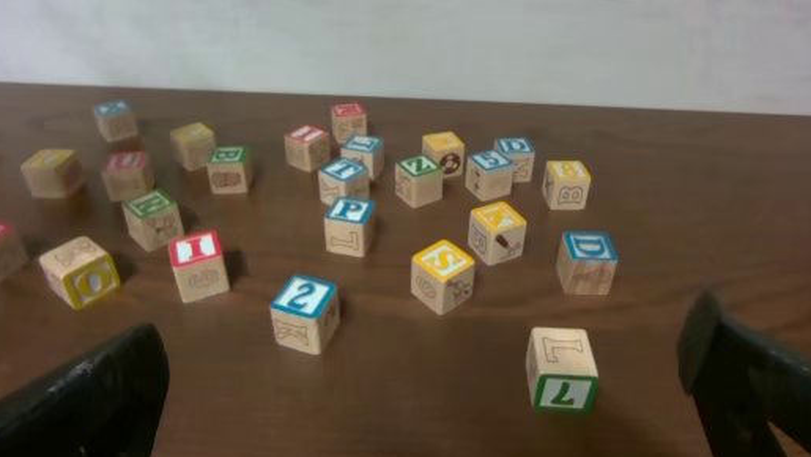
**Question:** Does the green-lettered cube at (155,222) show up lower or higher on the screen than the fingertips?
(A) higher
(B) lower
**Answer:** A

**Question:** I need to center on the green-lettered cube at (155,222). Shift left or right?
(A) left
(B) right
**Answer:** A

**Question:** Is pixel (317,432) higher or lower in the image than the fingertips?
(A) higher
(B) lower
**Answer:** B

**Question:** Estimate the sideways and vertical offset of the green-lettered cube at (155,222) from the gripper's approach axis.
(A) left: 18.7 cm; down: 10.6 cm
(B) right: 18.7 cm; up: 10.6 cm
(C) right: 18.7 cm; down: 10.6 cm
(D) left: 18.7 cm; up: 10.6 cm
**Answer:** A

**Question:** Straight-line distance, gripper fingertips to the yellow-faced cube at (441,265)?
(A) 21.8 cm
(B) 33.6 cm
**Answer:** A

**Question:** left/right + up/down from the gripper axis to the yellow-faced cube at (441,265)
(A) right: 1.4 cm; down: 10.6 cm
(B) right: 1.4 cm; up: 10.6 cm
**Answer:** A

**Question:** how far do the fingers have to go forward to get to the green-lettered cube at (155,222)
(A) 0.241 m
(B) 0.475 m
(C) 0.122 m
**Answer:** A

